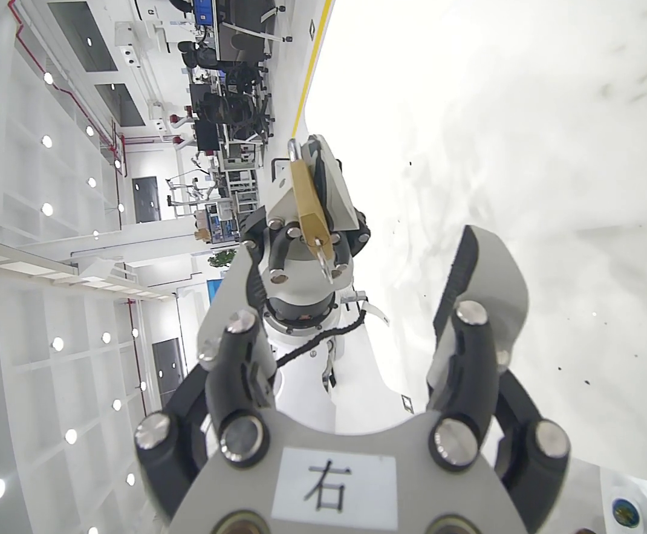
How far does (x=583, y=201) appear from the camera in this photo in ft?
0.531

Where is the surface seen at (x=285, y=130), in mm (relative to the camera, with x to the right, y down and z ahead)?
(-461, -1795, 3718)

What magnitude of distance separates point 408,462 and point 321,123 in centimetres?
55.5

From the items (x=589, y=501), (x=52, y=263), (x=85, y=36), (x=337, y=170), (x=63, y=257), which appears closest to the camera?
(x=337, y=170)

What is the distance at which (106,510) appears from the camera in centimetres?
405.6

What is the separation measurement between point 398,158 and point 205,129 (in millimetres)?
4832

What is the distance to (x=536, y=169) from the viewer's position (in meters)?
0.184

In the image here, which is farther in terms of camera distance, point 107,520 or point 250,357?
point 107,520

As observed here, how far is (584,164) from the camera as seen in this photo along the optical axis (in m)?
0.156

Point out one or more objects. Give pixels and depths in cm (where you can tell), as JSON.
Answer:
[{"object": "gold lock", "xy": [311, 206], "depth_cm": 13.3}, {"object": "little silver key", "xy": [326, 265]}]

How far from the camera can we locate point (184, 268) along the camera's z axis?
612.1 centimetres

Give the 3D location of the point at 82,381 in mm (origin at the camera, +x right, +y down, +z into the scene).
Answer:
(-3494, 1677, 4344)

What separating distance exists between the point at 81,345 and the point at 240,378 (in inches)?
229.59

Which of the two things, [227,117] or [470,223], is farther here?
[227,117]

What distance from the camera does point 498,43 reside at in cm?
18.3

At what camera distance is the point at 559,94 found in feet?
0.512

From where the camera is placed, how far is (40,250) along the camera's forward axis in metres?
3.713

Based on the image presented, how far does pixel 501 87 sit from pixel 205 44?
466.9 cm
